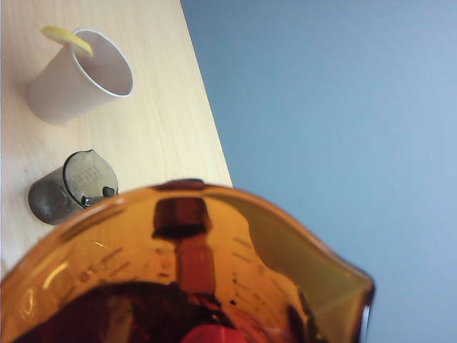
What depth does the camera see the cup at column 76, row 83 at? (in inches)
12.1 in.
